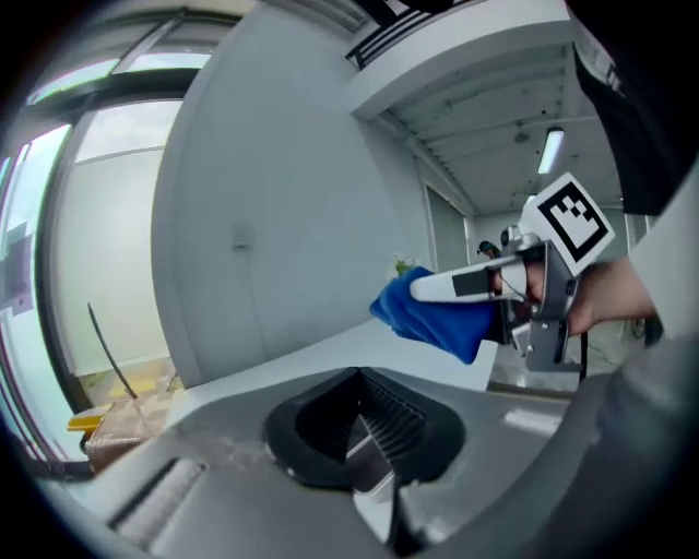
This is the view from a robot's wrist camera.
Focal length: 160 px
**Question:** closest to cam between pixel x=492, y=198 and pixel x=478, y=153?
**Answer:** pixel x=478, y=153

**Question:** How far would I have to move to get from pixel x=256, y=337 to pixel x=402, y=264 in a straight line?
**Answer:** 0.724 metres

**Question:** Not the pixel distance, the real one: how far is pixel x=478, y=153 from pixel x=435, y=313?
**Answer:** 3.038 metres

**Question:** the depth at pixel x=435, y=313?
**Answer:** 0.154 metres

